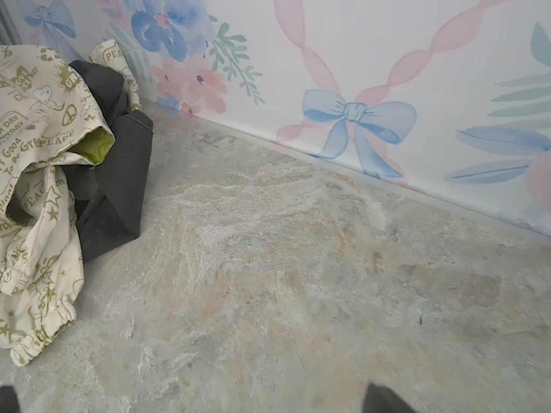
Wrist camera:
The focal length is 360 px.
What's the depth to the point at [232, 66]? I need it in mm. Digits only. 534
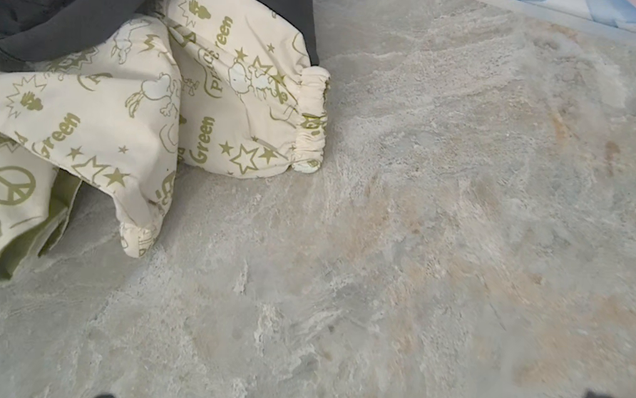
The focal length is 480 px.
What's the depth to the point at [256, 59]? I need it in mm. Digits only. 384
